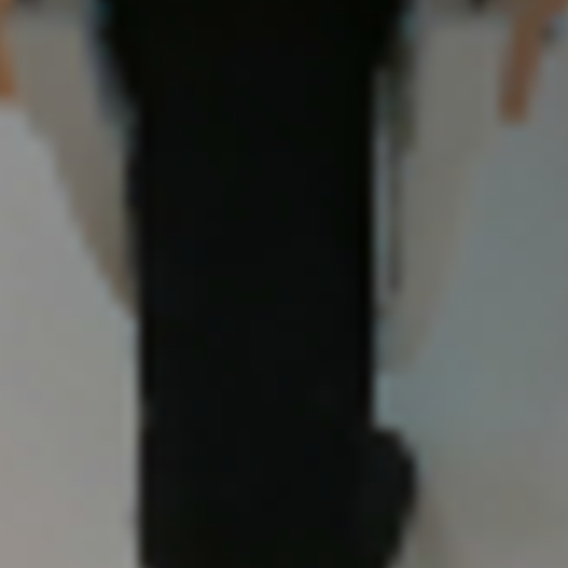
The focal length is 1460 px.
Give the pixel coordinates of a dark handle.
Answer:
[270, 270]

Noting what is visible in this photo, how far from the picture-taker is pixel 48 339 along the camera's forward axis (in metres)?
0.303

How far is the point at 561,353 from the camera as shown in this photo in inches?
10.92

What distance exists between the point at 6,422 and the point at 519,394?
0.359 feet

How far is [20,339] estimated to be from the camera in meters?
0.304

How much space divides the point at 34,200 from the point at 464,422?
0.096 m

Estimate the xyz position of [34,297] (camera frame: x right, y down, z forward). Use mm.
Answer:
(-51, 3, 300)

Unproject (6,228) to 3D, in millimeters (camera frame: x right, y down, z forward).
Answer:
(-56, -11, 295)

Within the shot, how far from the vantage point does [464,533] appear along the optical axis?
0.303 m

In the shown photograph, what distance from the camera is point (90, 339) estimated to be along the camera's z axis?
30.0 cm

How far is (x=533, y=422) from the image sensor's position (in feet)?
0.936

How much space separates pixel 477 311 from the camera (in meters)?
0.277

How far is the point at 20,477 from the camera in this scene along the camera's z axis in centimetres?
31.8
